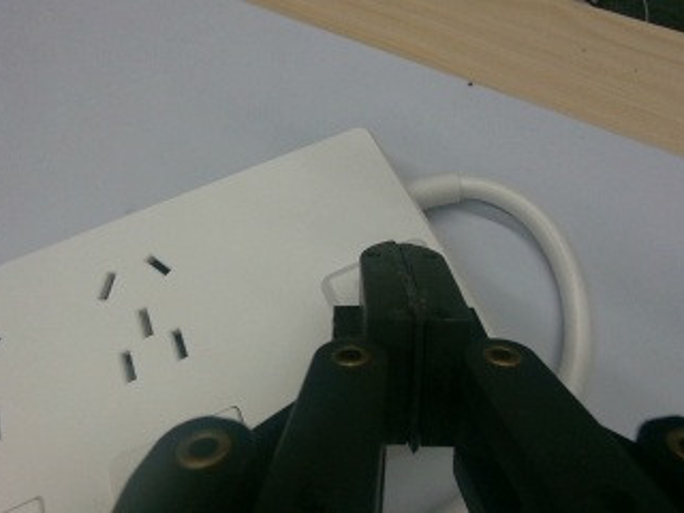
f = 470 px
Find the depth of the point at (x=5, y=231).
16.4 centimeters
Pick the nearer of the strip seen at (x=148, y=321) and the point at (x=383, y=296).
the point at (x=383, y=296)
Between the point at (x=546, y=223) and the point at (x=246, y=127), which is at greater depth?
the point at (x=246, y=127)
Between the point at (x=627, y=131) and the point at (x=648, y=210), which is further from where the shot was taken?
the point at (x=627, y=131)
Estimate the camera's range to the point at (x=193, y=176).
17.0 centimeters
